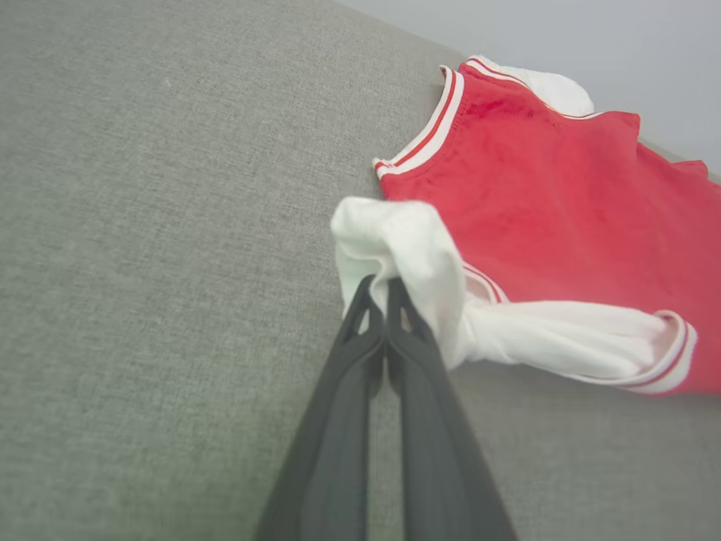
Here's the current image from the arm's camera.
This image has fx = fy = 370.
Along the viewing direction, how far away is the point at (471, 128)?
10.3 in

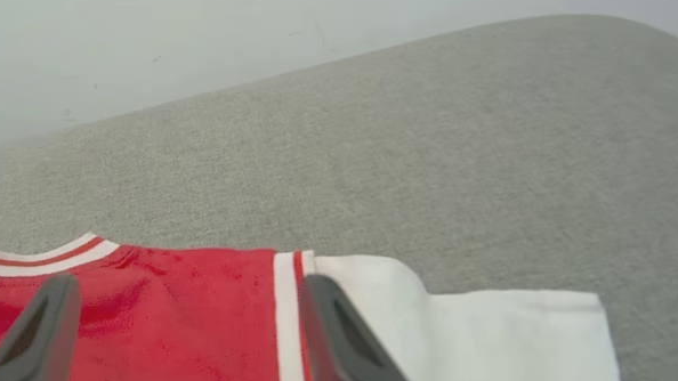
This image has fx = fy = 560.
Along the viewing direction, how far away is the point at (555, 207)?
10.8 in

